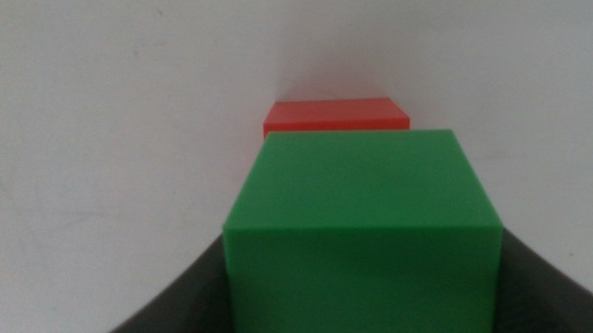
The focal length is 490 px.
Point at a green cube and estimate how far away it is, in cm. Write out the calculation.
Position in the image: (363, 228)
Opposite edges: (223, 231), (501, 231)
Size in pixels = 501 − 223 = 278 px
True size ≈ 5.5 cm
Depth = focal length × true size ÷ size in pixels = 490 × 5.5 ÷ 278 = 9.7 cm
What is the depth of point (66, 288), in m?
0.21
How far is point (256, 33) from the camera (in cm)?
19.7
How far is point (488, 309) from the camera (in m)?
0.10
